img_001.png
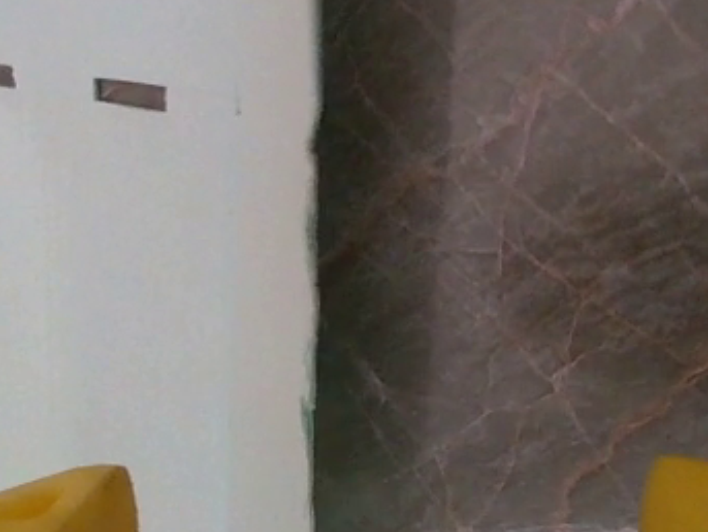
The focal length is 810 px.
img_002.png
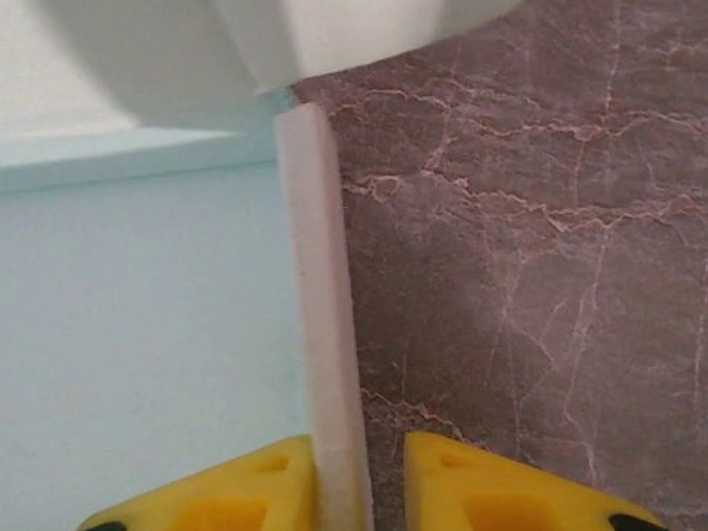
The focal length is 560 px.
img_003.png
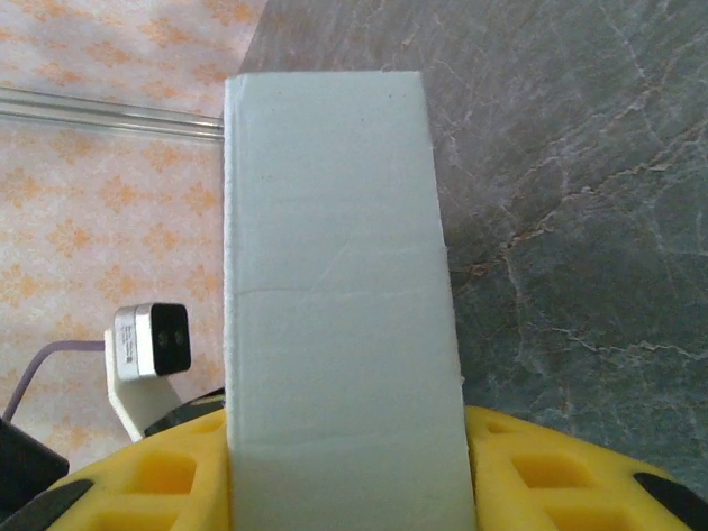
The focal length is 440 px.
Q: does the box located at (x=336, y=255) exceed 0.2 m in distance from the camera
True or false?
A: False
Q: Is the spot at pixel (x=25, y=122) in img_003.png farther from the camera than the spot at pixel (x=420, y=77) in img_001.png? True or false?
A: True
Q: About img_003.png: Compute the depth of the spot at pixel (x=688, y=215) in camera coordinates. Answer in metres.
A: 0.111 m
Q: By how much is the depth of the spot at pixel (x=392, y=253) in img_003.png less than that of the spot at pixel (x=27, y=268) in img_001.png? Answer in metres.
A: 0.110 m
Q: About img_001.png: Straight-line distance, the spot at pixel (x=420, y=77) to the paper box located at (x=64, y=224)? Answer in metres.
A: 0.093 m
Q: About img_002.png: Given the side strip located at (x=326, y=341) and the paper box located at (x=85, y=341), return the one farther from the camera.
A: The paper box
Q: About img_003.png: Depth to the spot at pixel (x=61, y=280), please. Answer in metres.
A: 0.637 m
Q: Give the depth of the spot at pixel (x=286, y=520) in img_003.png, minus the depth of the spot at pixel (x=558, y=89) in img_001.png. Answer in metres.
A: -0.048 m
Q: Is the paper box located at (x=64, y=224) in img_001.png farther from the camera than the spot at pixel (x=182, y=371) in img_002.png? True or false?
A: True
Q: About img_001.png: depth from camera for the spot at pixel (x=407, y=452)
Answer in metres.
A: 0.148 m
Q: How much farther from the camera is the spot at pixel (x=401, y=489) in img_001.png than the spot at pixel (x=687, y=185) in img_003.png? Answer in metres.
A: 0.039 m
